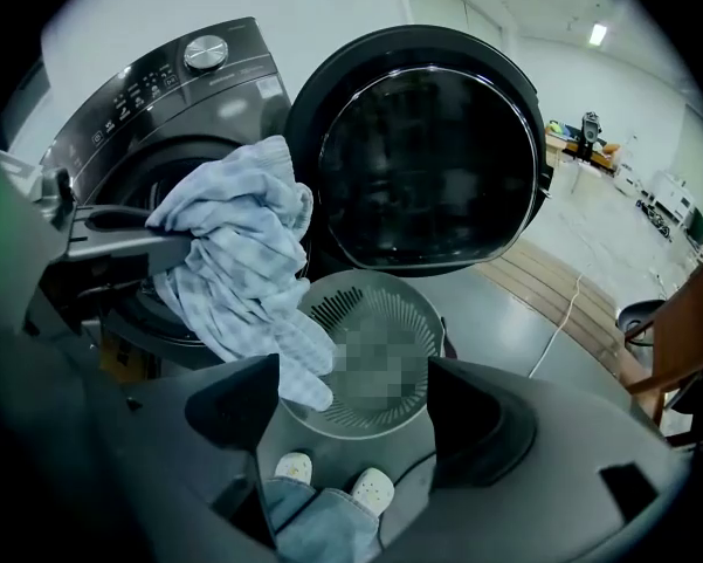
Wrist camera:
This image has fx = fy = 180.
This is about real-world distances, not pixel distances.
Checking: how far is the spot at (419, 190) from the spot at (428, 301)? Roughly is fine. 193 mm
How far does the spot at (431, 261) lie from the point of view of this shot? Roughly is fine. 315 mm
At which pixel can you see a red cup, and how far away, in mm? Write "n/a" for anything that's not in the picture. n/a
